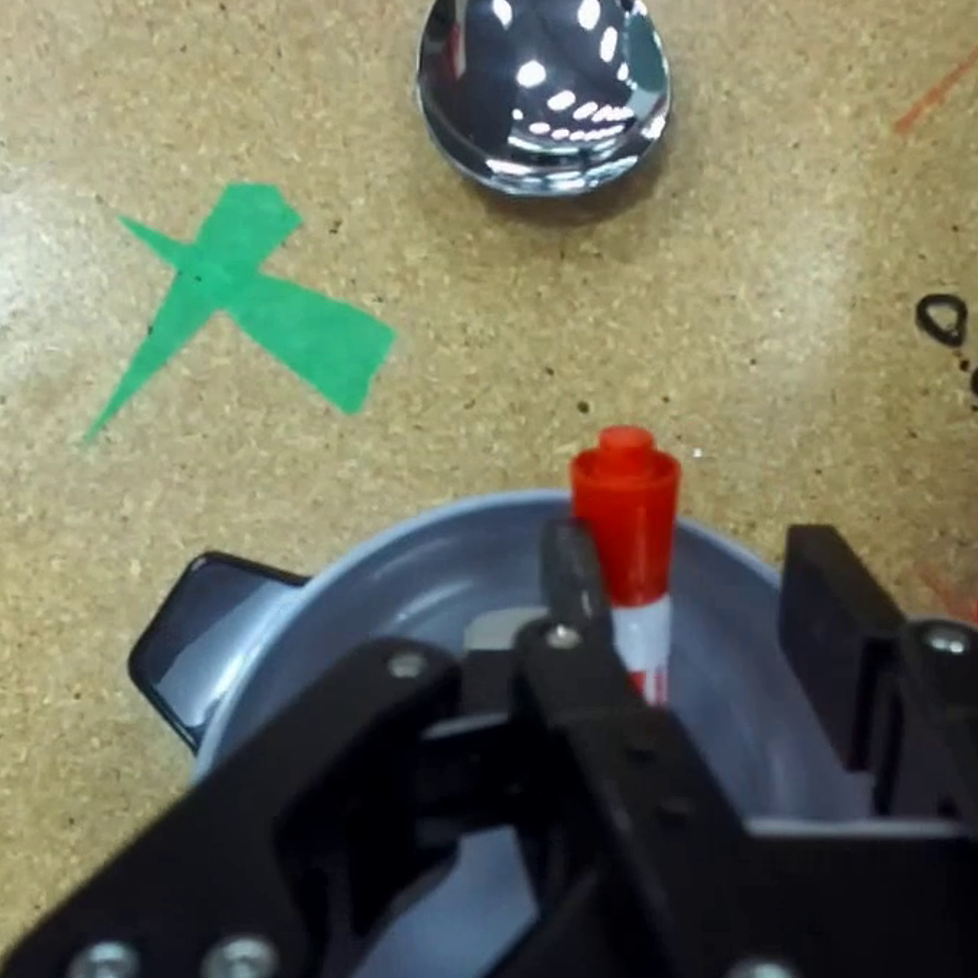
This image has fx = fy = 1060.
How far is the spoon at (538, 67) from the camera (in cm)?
23.9
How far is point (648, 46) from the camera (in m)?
0.238
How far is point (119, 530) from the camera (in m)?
0.240
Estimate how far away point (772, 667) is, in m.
0.189
